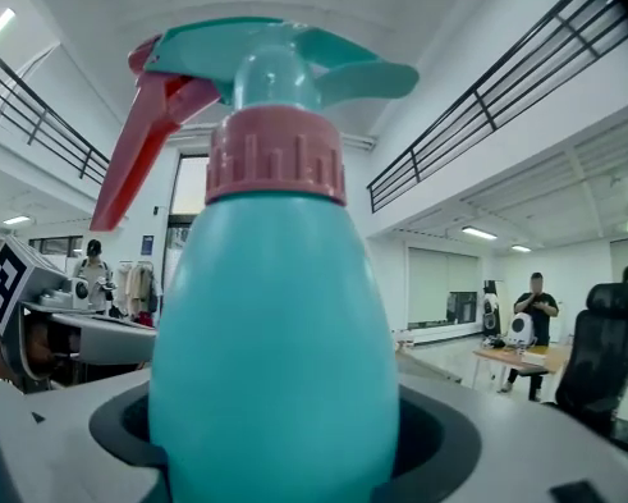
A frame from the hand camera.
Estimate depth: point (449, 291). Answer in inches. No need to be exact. 191 inches.
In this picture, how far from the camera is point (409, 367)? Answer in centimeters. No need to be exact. Its depth is about 264 centimeters.
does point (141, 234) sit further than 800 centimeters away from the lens No
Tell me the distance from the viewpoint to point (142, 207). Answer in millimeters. The depth is 3162 millimeters.
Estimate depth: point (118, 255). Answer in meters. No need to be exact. It's about 2.82 meters away.
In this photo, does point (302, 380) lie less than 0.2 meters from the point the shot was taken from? Yes
